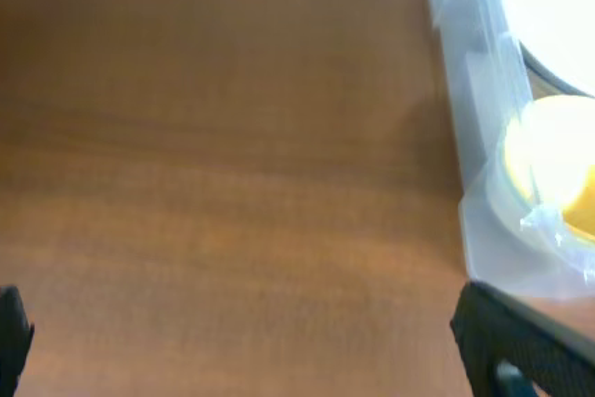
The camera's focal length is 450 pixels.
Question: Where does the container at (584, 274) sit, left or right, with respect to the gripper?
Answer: right

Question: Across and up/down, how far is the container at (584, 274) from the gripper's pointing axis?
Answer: 174 mm to the right; 86 mm down

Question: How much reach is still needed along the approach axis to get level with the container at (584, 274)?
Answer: ~107 mm

